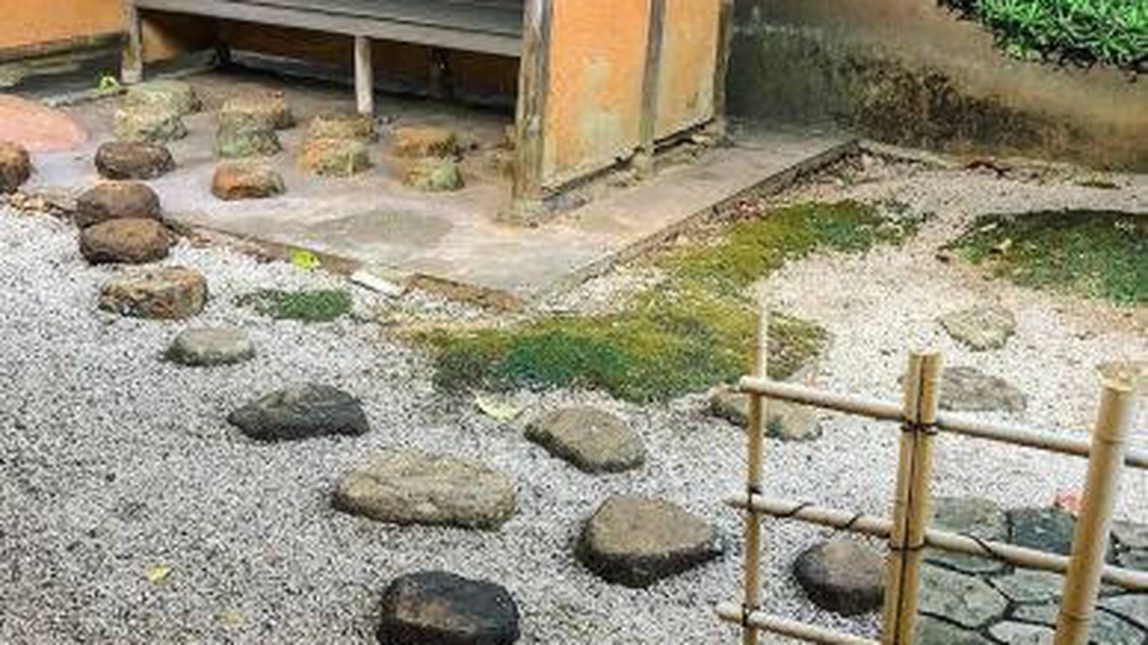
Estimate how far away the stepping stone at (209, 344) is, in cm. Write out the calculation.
Endpoints: (164, 349), (254, 345)
Actual size ≈ 36.0 cm
Size in pixels = √((254 - 164)² + (349 - 345)²) = 90 px
Focal length ≈ 1560 px
Distance = focal length × actual size / size in pixels = 1560 × 36.0 / 90 = 624.0 cm
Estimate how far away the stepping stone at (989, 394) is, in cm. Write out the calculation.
Endpoints: (940, 389), (1027, 397)
Actual size ≈ 32.9 cm
Size in pixels = √((1027 - 940)² + (397 - 389)²) = 87 px
Distance = focal length × actual size / size in pixels = 1560 × 32.9 / 87 = 589.9 cm
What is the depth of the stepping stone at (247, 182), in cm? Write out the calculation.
Endpoints: (209, 183), (284, 178)
Actual size ≈ 39.1 cm
Size in pixels = √((284 - 209)² + (183 - 178)²) = 75 px
Distance = focal length × actual size / size in pixels = 1560 × 39.1 / 75 = 813.3 cm
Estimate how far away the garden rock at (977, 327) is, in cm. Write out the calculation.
Endpoints: (940, 327), (1015, 327)
Actual size ≈ 31.8 cm
Size in pixels = 1015 - 940 = 75 px
Distance = focal length × actual size / size in pixels = 1560 × 31.8 / 75 = 661.4 cm
